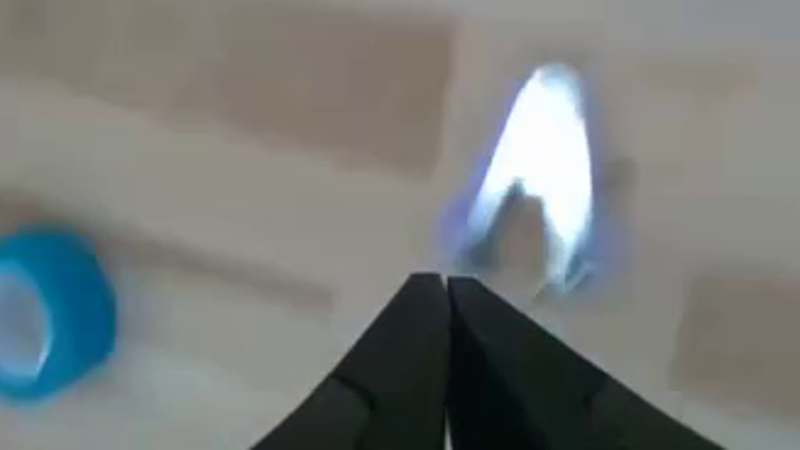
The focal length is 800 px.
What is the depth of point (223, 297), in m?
0.272
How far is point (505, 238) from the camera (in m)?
0.228
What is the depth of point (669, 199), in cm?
20.8
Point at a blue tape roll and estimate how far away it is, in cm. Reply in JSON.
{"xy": [30, 292], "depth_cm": 27.5}
